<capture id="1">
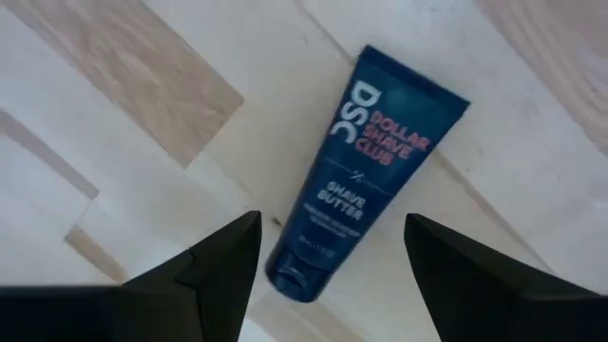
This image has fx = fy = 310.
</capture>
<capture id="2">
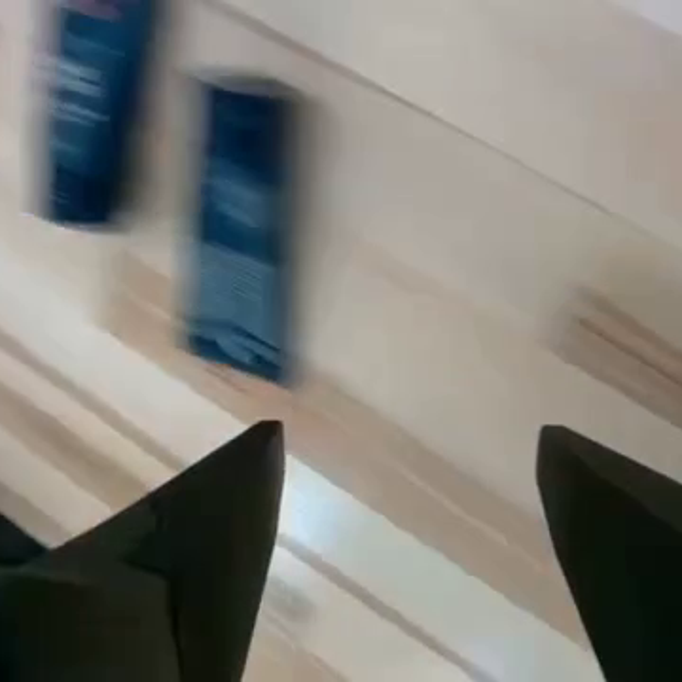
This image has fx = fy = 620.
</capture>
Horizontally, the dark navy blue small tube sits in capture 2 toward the left.
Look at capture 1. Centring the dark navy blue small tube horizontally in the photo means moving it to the left.
